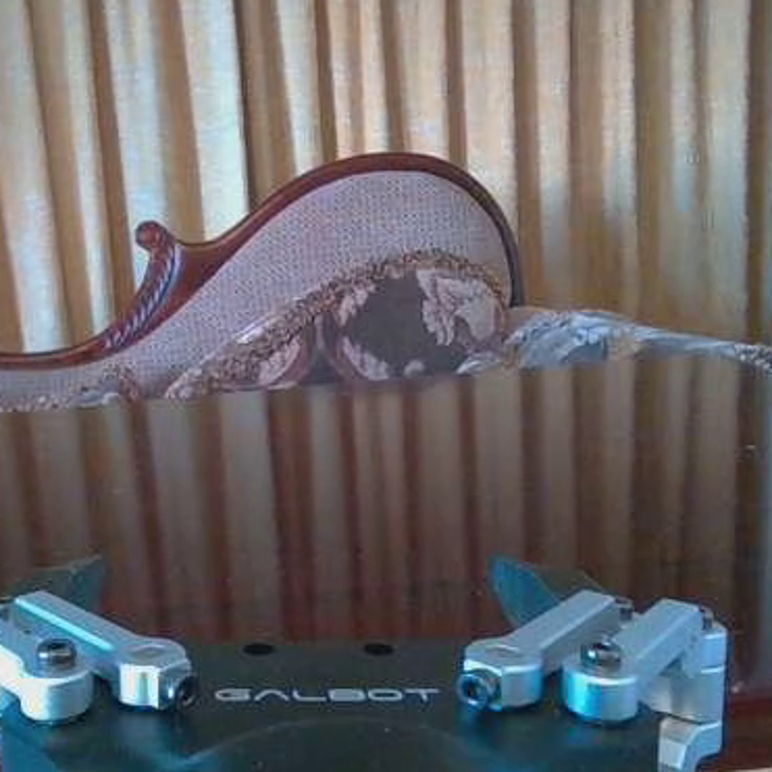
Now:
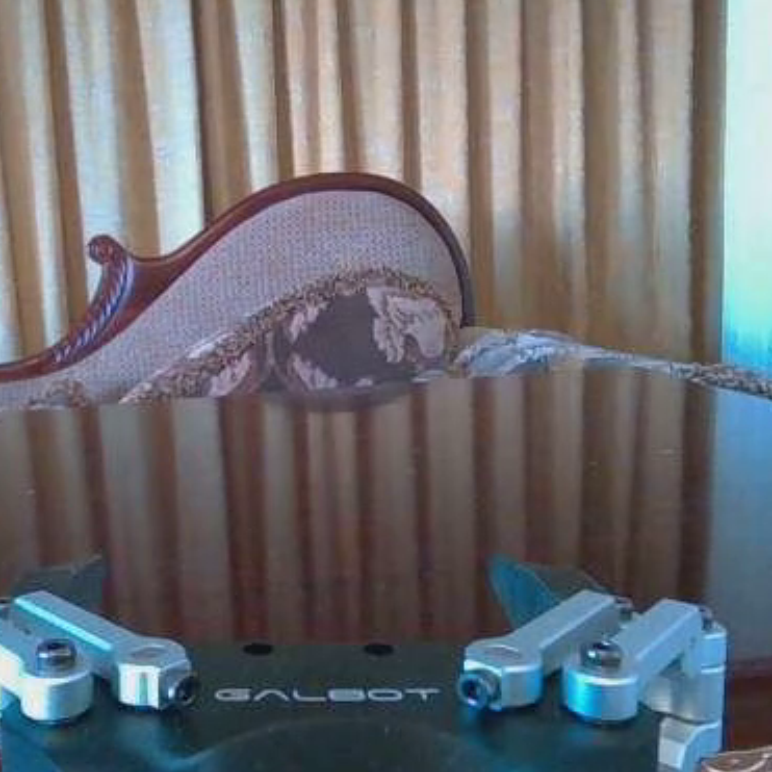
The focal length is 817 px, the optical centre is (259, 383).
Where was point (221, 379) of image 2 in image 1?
[271, 364]
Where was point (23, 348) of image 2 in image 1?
[72, 335]
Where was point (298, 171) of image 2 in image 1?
[343, 152]
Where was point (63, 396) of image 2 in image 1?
[115, 382]
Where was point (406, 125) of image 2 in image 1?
[451, 102]
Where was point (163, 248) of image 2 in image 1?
[209, 233]
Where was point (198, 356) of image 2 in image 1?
[247, 341]
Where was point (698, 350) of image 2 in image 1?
[754, 325]
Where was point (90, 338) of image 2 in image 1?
[139, 324]
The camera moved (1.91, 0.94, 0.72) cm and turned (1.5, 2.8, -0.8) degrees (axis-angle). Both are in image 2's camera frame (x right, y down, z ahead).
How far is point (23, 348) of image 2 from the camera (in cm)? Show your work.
Same point in image 1: (72, 335)
Lens distortion: small
Corrected for the turn = (72, 335) rotated by (-1.5, -2.8, 0.8) degrees = (30, 353)
Disparity in x = 30 − 23 = 7 px, too small to triangulate
Depth by eye ≈ 228.6 cm
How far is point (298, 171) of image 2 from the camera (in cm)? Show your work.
Same point in image 1: (343, 152)
Lens distortion: small
Corrected for the turn = (343, 152) rotated by (-1.5, -2.8, 0.8) degrees = (305, 177)
Disparity in x = 305 − 298 = 7 px, too small to triangulate
Depth by eye ≈ 233.5 cm
